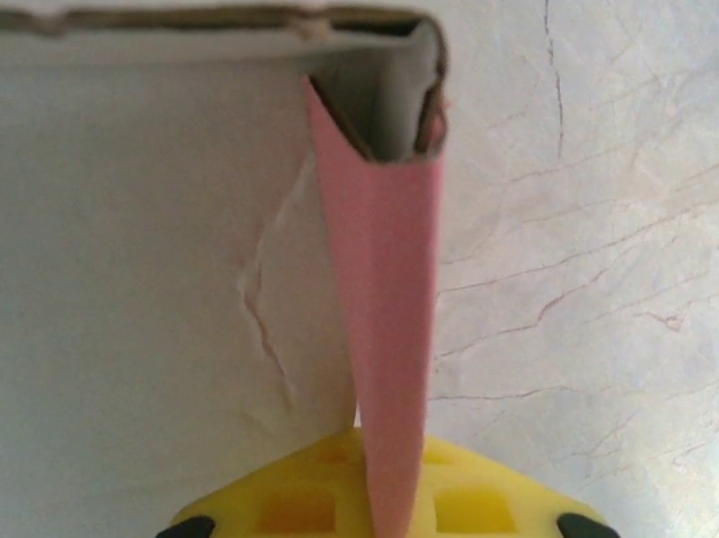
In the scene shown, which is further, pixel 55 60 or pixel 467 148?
pixel 467 148

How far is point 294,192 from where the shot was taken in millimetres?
124

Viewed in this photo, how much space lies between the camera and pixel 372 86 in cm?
12.6

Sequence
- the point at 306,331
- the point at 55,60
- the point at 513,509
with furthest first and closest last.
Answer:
the point at 306,331
the point at 55,60
the point at 513,509

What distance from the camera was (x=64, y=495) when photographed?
4.66 inches

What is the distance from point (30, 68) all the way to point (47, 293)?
4.5 cm

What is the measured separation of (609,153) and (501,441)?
9.0 centimetres

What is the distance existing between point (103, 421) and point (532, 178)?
0.123 metres

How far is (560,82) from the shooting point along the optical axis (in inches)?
5.63

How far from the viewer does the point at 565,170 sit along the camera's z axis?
0.485ft

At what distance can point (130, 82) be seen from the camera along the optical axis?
111 mm

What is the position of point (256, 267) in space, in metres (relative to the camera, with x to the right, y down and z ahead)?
(-0.024, 0.000, 0.124)

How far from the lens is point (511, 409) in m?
0.154

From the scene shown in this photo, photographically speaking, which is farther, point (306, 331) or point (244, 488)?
point (306, 331)

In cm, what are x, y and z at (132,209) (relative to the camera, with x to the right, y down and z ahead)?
(-4.8, -1.3, 11.3)

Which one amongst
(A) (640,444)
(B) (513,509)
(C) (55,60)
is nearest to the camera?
(B) (513,509)

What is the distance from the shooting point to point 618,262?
160 millimetres

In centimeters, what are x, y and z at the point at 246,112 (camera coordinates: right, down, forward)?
(-2.5, -3.5, 11.8)

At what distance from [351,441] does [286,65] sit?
0.083 m

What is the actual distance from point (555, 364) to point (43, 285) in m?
0.134

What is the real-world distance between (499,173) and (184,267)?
0.275ft

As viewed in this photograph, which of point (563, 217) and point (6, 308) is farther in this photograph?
point (563, 217)

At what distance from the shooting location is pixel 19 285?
10.7 cm
